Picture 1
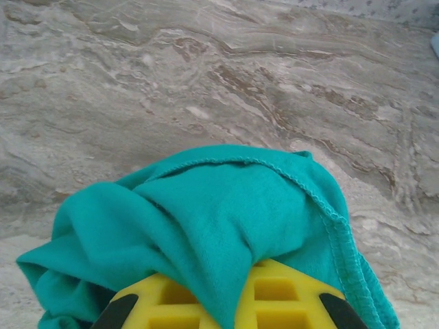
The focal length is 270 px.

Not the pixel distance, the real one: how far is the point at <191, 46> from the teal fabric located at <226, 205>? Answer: About 39.5 cm
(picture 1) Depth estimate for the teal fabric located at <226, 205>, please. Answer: About 7.3 cm
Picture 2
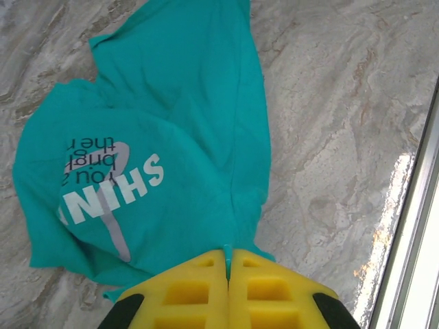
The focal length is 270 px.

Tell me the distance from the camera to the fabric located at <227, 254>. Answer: About 8.5 cm
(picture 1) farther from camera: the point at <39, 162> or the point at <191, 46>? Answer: The point at <191, 46>
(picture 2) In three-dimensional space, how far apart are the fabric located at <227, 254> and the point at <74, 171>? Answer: About 26.0 cm
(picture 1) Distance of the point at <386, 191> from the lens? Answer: About 38.0 cm
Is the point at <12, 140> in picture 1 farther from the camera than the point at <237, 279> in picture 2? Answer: Yes
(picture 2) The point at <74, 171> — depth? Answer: About 28.7 cm
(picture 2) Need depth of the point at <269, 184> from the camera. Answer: About 30.9 cm
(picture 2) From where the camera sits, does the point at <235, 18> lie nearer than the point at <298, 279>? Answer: No
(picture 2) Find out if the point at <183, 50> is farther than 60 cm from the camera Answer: No
